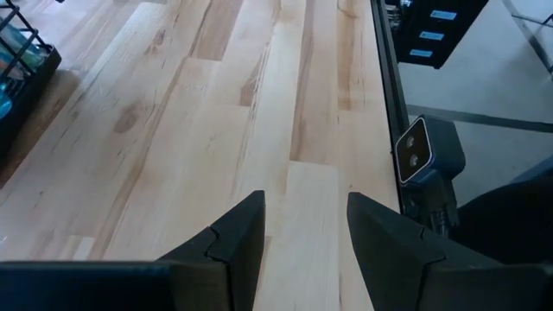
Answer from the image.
is the camera less than 60 centimeters away from the surface at (486, 184)
Write 1 for yes and 0 for no.
0

Is the surface at (447, 71) nearer the camera than the surface at (76, 220), or is it the reverse?
The surface at (76, 220)

How far from the camera would you say the surface at (84, 56) is?
30.5 centimeters

Tell me the distance from the camera to the surface at (306, 219).
22.0 centimeters

For this image, determine the depth of the surface at (104, 202).
21.6 centimeters

Work out how far the surface at (397, 188) is from the camera's viewpoint.
24.1 centimeters

